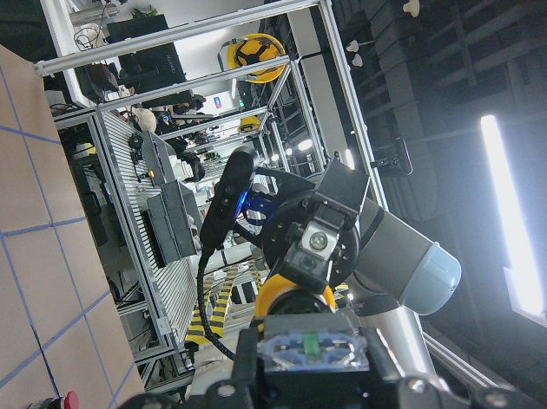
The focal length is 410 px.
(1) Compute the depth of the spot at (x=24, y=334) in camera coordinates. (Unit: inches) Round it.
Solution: 28 inches
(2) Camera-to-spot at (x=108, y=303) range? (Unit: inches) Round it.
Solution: 44 inches
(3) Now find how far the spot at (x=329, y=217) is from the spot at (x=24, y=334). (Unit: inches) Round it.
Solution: 27 inches
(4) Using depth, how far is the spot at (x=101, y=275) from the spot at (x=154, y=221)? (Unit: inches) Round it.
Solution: 32 inches
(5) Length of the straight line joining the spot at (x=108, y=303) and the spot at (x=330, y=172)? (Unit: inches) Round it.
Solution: 40 inches
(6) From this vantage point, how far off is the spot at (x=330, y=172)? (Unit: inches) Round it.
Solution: 11 inches
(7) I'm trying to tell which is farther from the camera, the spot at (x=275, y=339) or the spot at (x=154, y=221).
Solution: the spot at (x=154, y=221)
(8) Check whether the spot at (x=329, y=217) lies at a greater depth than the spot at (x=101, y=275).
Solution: nope
